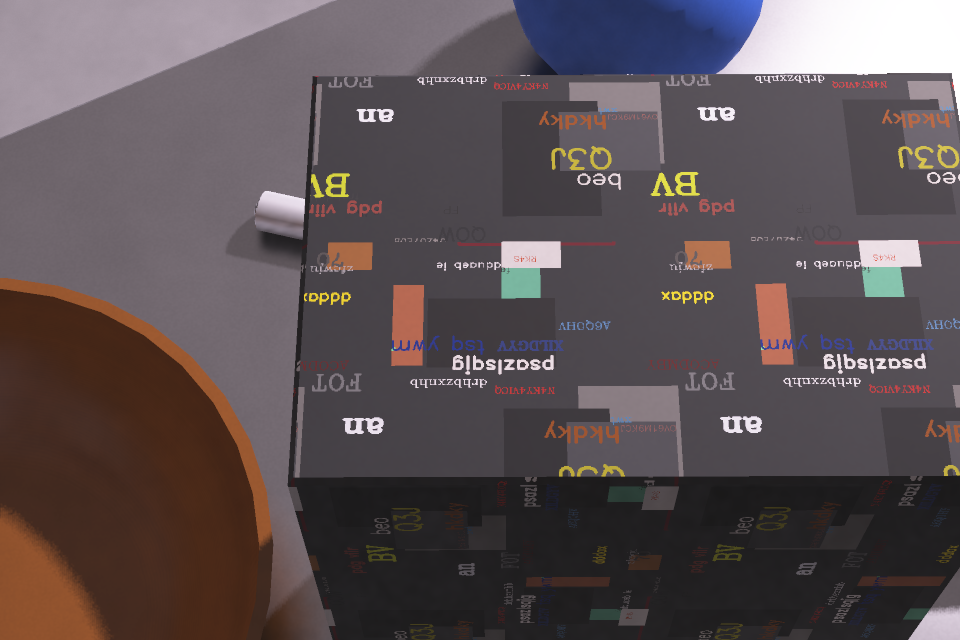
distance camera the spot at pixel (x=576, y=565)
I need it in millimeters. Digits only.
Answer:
243
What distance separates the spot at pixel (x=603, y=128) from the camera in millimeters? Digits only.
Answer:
241
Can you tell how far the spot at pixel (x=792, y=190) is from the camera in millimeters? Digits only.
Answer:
236
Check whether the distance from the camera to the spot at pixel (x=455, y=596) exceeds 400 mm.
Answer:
nope
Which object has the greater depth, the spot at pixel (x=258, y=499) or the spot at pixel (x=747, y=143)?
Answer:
spot at pixel (x=258, y=499)
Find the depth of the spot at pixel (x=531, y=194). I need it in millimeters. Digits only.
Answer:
236
